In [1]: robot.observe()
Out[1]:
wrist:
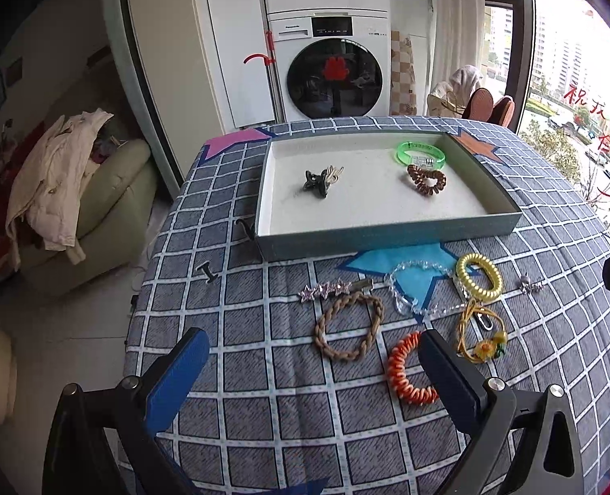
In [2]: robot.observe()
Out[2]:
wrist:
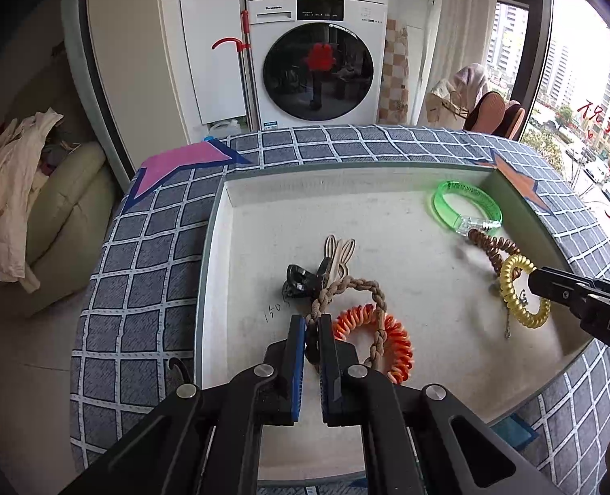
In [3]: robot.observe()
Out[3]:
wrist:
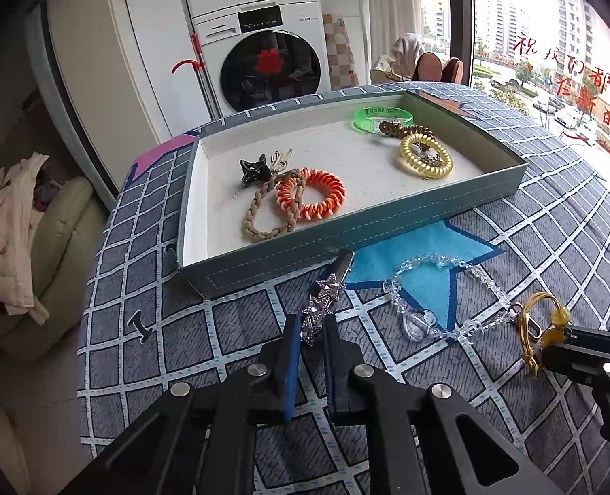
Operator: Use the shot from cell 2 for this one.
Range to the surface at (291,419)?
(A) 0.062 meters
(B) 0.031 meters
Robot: (A) 0.062 meters
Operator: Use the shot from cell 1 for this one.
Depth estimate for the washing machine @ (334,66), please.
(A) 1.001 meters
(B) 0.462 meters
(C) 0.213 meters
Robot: (A) 1.001 meters
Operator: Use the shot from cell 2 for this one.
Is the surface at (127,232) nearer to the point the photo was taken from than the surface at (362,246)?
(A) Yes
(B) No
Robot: (B) No
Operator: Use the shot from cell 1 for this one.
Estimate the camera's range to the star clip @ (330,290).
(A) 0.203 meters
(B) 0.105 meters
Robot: (A) 0.203 meters
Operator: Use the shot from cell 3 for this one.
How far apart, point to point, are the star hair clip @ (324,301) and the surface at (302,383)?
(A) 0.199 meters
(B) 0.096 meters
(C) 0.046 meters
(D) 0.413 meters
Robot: (C) 0.046 meters
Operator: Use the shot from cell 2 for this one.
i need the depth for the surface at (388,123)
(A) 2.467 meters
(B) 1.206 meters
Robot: (B) 1.206 meters
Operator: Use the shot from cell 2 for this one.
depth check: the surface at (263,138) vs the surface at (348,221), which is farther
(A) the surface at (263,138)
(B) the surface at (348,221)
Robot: (A) the surface at (263,138)
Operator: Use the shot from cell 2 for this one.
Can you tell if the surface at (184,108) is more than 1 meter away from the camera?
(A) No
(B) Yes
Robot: (A) No
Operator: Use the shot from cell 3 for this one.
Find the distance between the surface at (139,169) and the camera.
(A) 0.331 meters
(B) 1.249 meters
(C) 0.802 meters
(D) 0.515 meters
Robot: (A) 0.331 meters
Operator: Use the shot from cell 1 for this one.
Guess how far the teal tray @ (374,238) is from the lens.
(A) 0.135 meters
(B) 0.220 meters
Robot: (B) 0.220 meters
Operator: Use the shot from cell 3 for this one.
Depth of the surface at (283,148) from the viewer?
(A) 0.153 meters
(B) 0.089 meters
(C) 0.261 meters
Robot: (C) 0.261 meters
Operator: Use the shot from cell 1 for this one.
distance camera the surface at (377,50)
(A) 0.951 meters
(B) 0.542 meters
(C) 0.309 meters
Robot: (A) 0.951 meters
